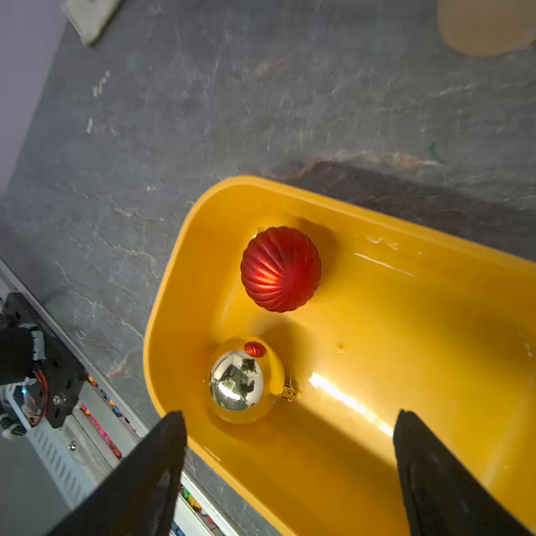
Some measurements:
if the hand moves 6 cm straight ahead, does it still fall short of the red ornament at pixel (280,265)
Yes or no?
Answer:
yes
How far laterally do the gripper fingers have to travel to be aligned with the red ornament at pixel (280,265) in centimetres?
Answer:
left by 0.6 cm
